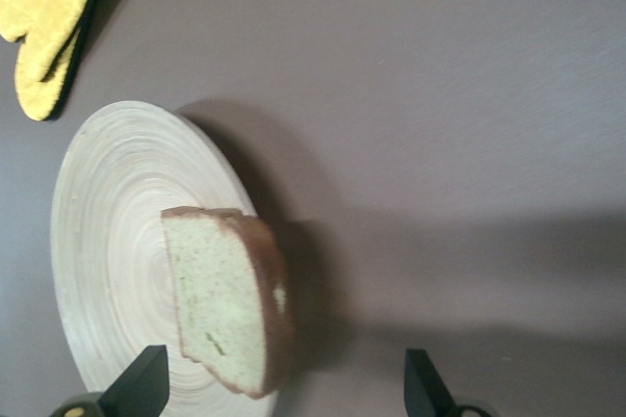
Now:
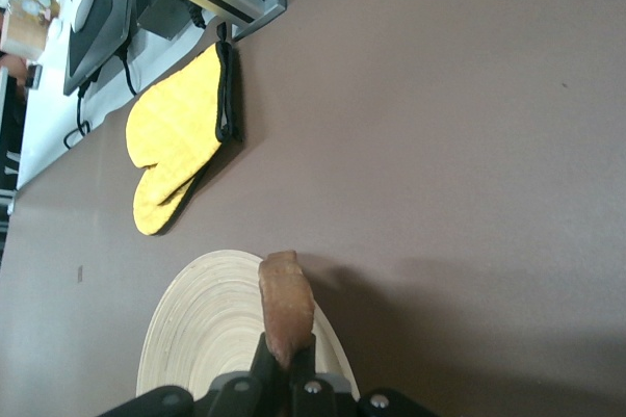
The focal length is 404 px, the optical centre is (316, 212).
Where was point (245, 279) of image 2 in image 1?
[140, 134]
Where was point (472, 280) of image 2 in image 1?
[366, 81]
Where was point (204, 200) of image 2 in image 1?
[93, 66]
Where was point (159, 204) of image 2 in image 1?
[42, 80]
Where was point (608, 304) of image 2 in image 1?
[495, 72]
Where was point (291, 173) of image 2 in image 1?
[176, 10]
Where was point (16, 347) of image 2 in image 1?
out of view
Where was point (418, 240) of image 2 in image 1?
[311, 52]
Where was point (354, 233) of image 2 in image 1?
[247, 62]
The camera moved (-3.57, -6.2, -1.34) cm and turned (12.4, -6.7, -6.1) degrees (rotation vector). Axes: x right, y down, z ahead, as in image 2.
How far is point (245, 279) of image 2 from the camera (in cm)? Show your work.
Same point in image 1: (140, 134)
Lens distortion: small
Without the rotation = (140, 134) rotated by (-12.4, 6.7, 6.1) degrees = (201, 209)
Parallax in y = 209 - 279 = -70 px
Pixels from centre = 209 - 212 = -3 px
Depth = (focal length * move down - pixels from centre * move ahead) / parallax = (404 * (-6.2) - (-3) * (-1.34)) / (-70) = (-2504.8 - 4.02) / (-70) = -2508.82 / (-70) = 35.8 cm
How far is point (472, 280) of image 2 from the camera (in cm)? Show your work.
Same point in image 1: (366, 81)
Lens distortion: small
Without the rotation = (366, 81) rotated by (-12.4, 6.7, 6.1) degrees = (421, 179)
Parallax in y = 179 - 280 = -101 px
Pixels from centre = 179 - 212 = -33 px
Depth = (focal length * move down - pixels from centre * move ahead) / parallax = (404 * (-6.2) - (-33) * (-1.34)) / (-101) = (-2504.8 - 44.22) / (-101) = -2549.02 / (-101) = 25.2 cm
